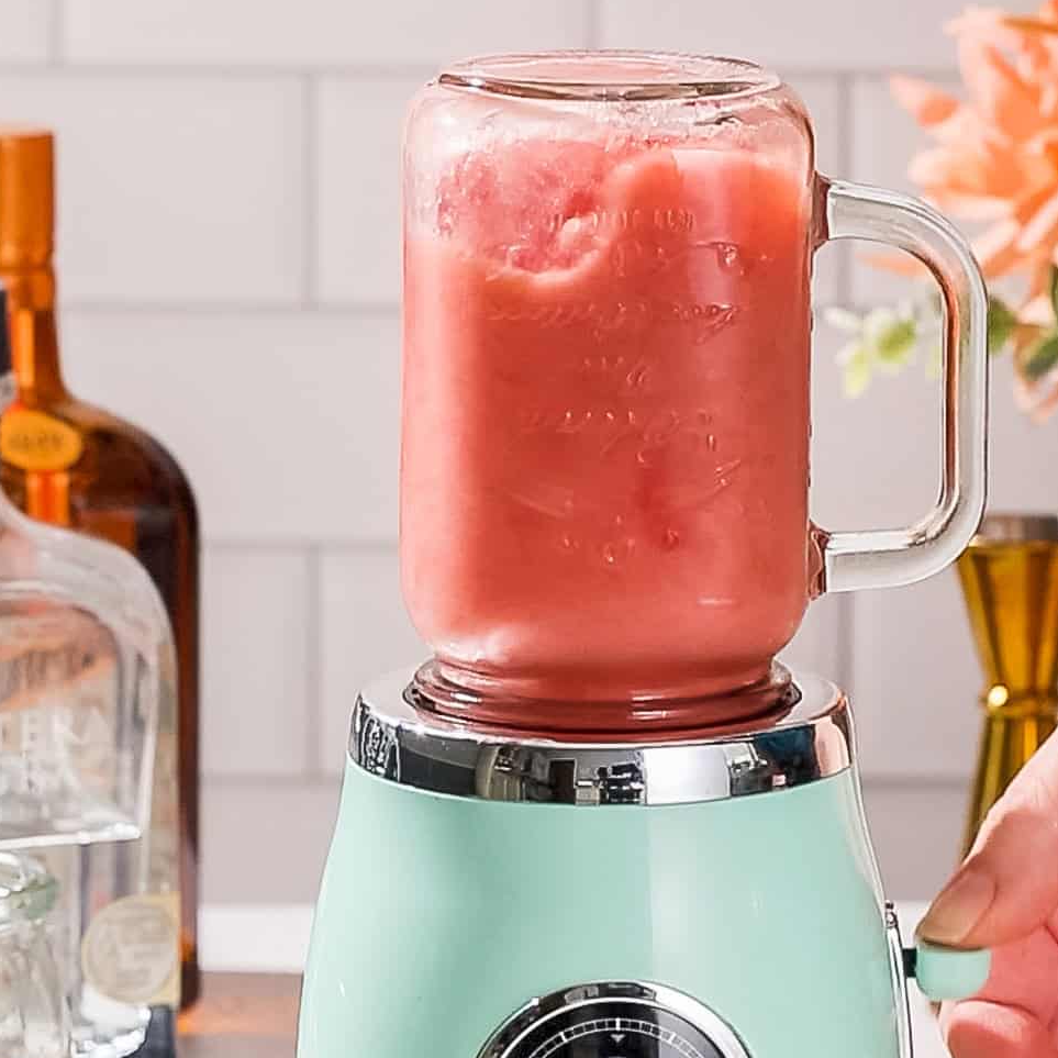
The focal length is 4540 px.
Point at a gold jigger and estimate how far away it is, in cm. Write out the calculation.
Pixel: (1022, 636)
Opposite edges: (968, 849), (1040, 519)
Size in pixels = √((1040 - 968)² + (849 - 519)²) = 338 px
Real size ≈ 9.2 cm
Depth = focal length · real size / size in pixels = 4540 · 9.2 / 338 = 123.6 cm
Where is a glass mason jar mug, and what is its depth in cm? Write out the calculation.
Pixel: (636, 388)
Opposite edges: (636, 55), (636, 721)
Size in pixels = 721 - 55 = 666 px
Real size ≈ 12.6 cm
Depth = focal length · real size / size in pixels = 4540 · 12.6 / 666 = 85.9 cm
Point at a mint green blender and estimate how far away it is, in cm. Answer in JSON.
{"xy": [622, 839], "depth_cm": 85.8}
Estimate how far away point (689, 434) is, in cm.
85.4
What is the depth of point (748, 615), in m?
0.871
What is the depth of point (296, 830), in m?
1.673
